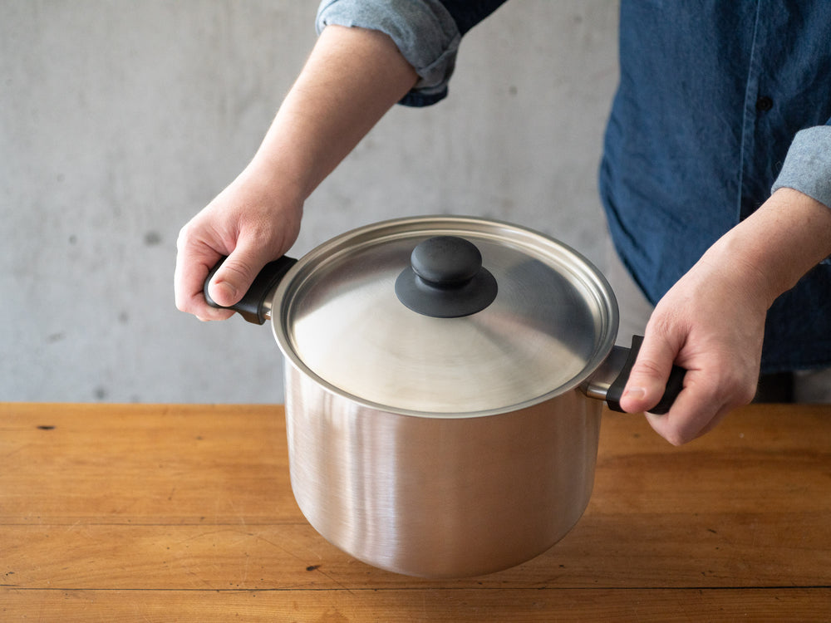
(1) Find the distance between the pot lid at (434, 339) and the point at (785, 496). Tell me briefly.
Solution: Straight line: 35.1 centimeters.
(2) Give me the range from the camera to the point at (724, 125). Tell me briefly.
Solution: It's roughly 94.7 centimeters from the lens.
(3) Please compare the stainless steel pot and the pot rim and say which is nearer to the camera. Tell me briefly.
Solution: That's the stainless steel pot.
